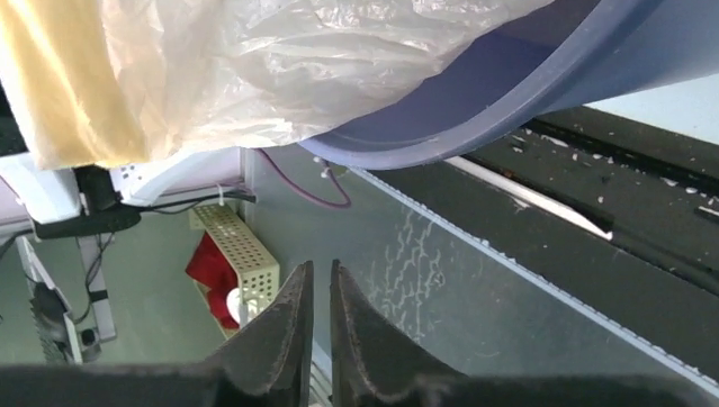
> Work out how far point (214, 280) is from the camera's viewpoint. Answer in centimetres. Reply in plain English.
Roughly 97.3 centimeters from the viewpoint.
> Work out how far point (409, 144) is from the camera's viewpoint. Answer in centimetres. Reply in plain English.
Roughly 15.2 centimeters from the viewpoint.
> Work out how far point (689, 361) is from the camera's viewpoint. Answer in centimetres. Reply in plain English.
Roughly 34.9 centimeters from the viewpoint.
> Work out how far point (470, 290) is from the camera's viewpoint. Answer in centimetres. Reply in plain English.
Roughly 50.9 centimeters from the viewpoint.
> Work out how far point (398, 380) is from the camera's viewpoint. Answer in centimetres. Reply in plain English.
Roughly 7.0 centimeters from the viewpoint.
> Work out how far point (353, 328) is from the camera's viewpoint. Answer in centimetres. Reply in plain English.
Roughly 9.4 centimeters from the viewpoint.
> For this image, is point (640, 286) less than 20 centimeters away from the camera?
Nope
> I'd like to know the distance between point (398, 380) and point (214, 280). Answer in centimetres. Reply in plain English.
96.3 centimeters
